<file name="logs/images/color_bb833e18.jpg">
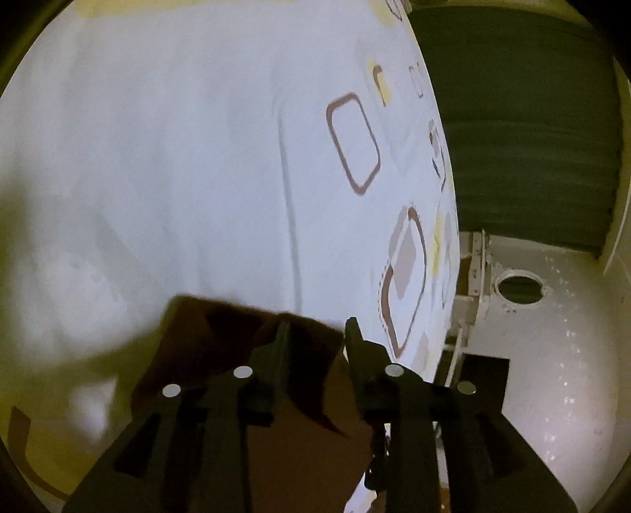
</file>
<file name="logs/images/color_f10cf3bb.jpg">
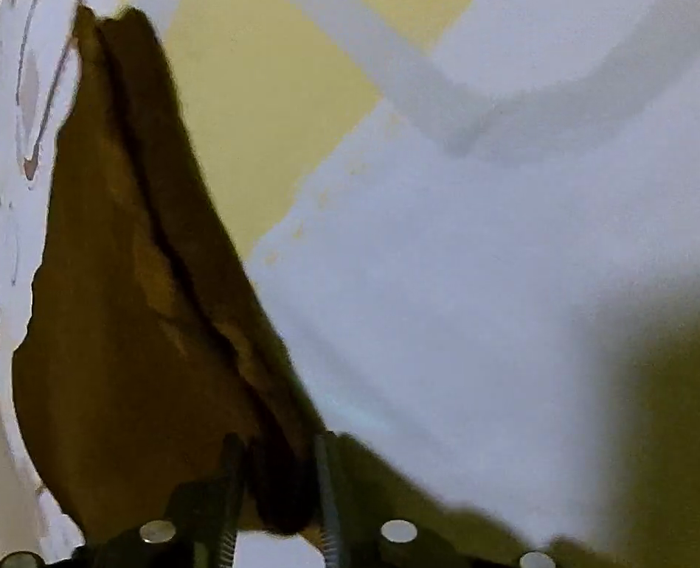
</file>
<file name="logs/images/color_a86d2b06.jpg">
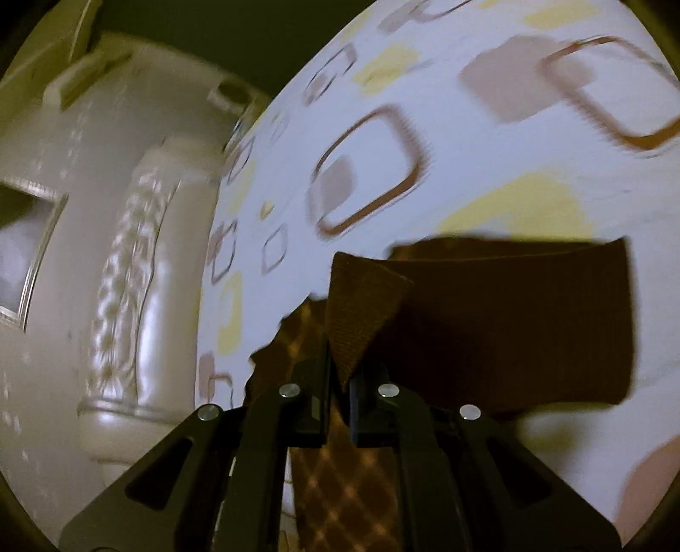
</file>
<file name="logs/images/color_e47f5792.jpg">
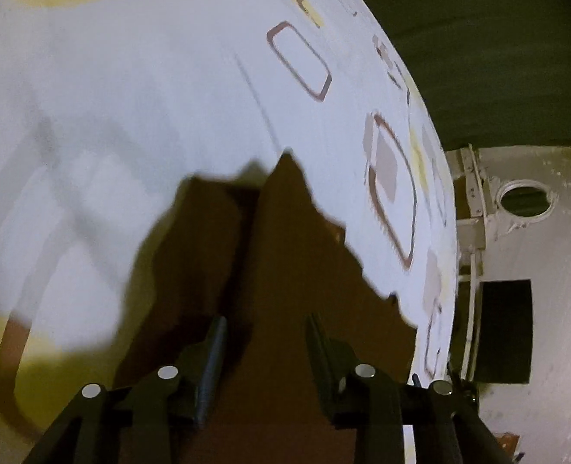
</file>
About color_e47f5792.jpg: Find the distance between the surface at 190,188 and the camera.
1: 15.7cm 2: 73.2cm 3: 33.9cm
1: 15.7cm
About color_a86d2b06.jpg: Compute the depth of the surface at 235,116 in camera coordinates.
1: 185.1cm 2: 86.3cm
1: 185.1cm
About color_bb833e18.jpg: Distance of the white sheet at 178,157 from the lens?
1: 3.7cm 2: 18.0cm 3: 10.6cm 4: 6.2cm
3: 10.6cm
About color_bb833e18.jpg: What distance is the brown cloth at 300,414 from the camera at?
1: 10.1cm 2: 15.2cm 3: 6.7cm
2: 15.2cm
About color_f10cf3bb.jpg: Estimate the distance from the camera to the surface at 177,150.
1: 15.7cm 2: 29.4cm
1: 15.7cm
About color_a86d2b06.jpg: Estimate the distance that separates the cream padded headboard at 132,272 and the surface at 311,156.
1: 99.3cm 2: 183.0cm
1: 99.3cm
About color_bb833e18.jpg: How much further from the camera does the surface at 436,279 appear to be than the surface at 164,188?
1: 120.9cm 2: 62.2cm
2: 62.2cm
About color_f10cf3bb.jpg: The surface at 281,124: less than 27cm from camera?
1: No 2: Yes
2: Yes
